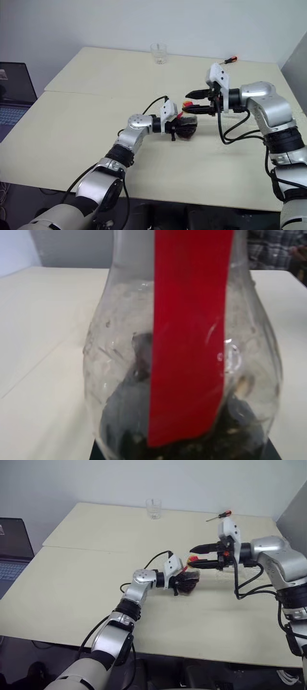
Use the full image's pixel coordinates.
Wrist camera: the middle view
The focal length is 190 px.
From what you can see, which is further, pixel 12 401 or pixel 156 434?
pixel 12 401

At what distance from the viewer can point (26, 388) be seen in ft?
0.734

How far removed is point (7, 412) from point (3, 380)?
59 millimetres

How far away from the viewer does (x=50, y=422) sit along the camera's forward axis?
0.183 m

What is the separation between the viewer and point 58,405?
0.656ft

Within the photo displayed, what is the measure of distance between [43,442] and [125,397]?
0.461 ft

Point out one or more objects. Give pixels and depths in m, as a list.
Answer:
- dark drink [182, 441]: 0.047 m

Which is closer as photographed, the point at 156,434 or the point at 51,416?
the point at 156,434

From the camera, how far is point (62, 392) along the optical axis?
0.215 m

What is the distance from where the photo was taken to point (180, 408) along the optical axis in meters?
0.076

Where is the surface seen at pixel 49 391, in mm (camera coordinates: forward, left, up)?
(217, 121, -54)

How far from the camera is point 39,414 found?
192 mm

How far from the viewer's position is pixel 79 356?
0.894 ft

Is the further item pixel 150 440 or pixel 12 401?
pixel 12 401

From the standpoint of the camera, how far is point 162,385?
0.096 metres

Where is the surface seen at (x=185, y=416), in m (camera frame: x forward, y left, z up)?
(0.065, -0.011, -0.024)

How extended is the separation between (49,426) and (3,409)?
63mm

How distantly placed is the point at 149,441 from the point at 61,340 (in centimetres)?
30.8
